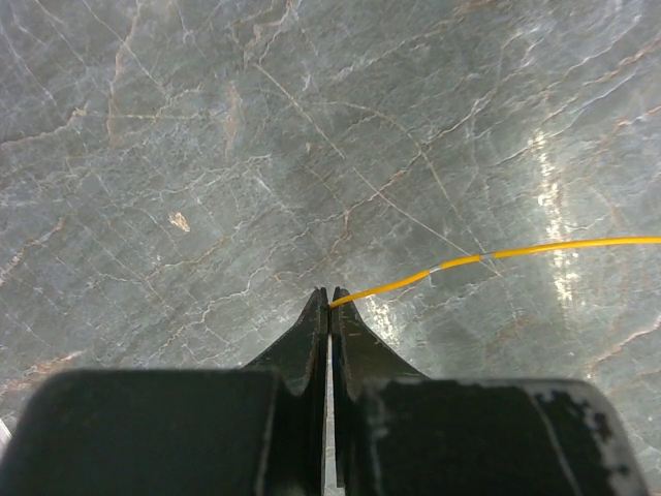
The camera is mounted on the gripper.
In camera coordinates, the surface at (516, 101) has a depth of 14.6 cm.
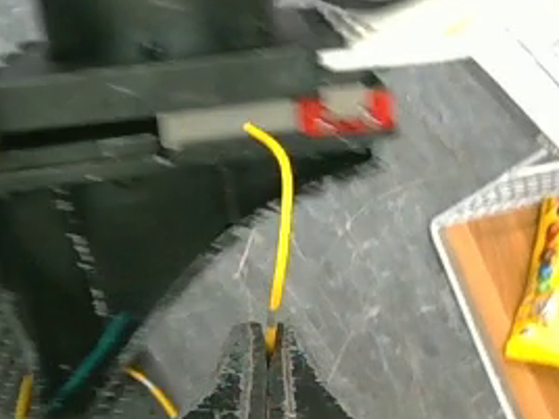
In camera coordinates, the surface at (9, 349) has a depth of 22.2 cm.
